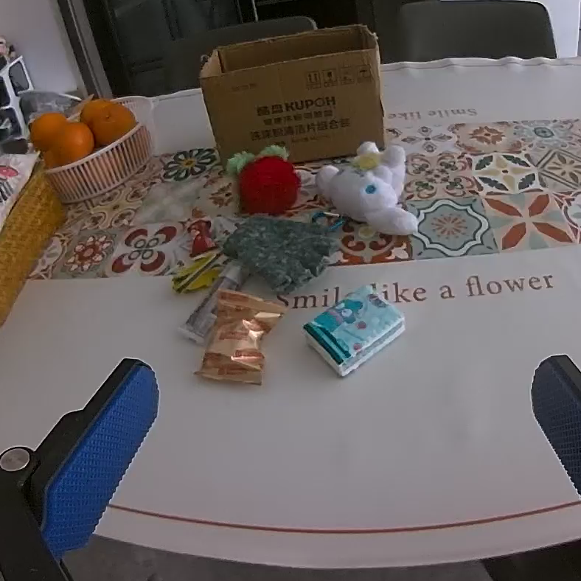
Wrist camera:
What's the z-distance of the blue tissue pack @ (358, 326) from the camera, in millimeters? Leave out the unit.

373

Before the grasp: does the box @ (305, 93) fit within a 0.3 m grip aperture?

yes

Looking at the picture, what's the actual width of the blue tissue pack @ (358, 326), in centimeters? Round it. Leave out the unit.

7

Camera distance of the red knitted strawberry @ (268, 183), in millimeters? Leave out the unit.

523

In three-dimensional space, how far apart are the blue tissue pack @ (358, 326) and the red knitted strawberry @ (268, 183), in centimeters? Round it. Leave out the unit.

22

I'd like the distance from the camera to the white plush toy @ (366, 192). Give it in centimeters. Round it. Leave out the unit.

49

